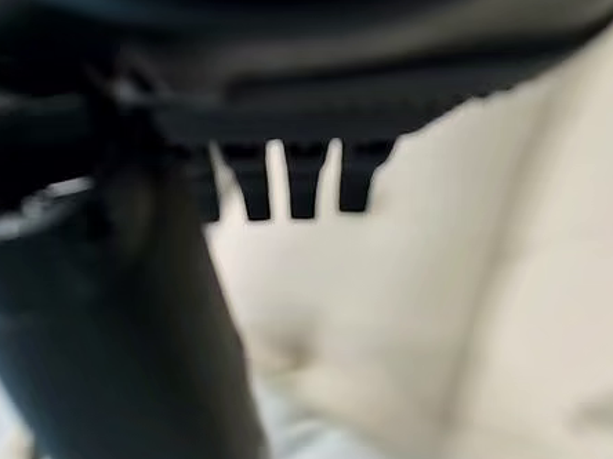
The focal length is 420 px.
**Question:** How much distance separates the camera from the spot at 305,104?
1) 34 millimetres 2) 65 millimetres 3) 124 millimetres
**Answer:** 2)

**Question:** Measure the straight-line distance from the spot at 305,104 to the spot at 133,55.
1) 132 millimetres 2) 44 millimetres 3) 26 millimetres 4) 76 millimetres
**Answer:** 3)

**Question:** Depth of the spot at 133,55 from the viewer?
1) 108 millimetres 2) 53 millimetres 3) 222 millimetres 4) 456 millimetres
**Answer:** 2)

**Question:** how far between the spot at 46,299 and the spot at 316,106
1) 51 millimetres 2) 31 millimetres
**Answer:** 1)

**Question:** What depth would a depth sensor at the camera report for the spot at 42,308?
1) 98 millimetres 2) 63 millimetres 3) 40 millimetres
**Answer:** 2)

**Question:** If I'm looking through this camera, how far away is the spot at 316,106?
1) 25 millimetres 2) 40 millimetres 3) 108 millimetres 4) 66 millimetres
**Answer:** 4)

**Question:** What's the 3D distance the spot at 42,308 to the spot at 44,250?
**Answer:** 10 millimetres

